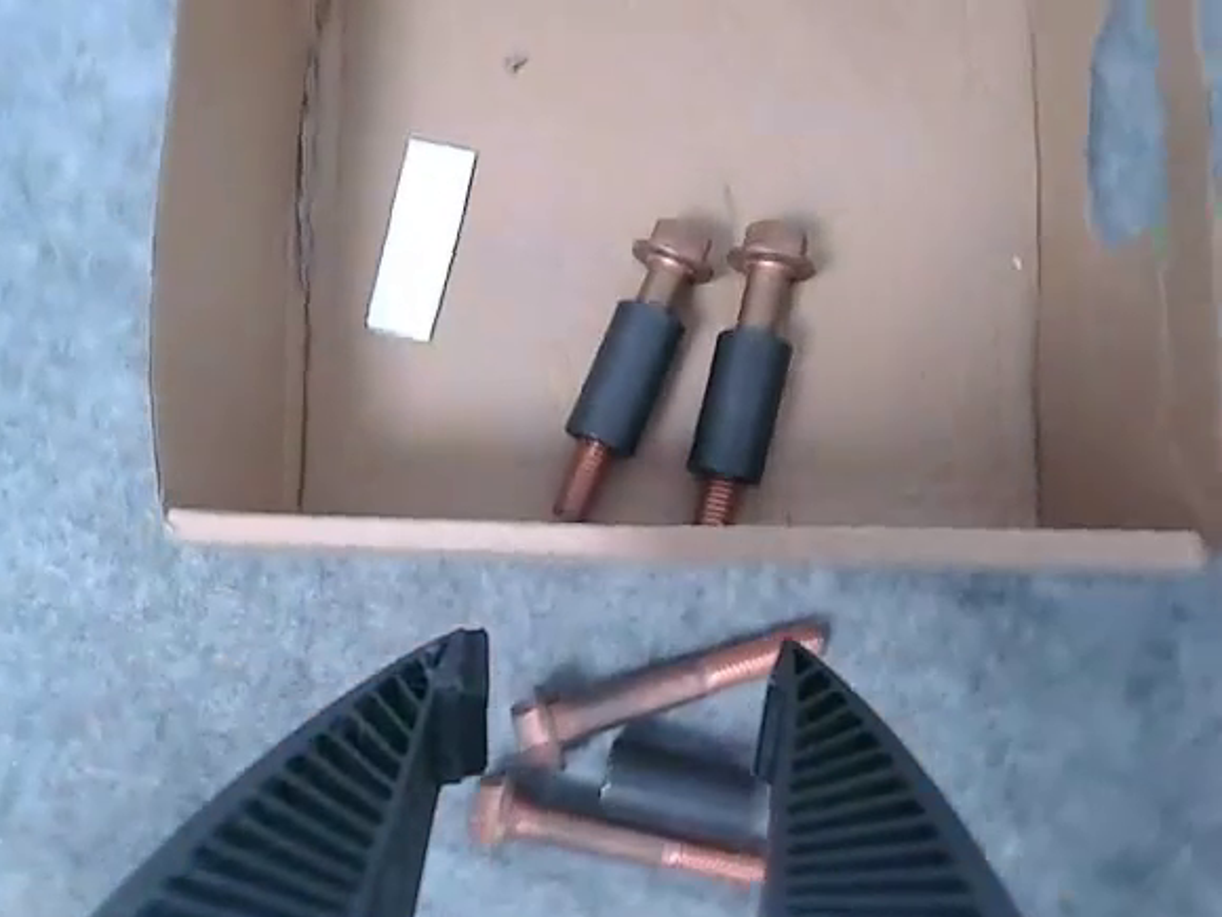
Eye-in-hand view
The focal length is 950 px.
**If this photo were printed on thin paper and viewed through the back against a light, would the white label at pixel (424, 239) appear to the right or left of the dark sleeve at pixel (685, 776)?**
right

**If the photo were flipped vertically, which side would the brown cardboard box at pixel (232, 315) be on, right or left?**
left

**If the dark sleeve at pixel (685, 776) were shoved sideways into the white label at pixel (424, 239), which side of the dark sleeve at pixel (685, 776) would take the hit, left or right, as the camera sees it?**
left

